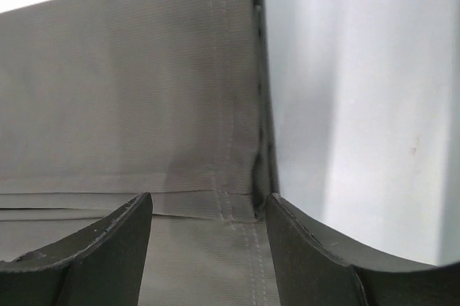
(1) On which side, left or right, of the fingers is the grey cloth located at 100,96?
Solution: left
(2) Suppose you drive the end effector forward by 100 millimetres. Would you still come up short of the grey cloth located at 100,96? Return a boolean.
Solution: false
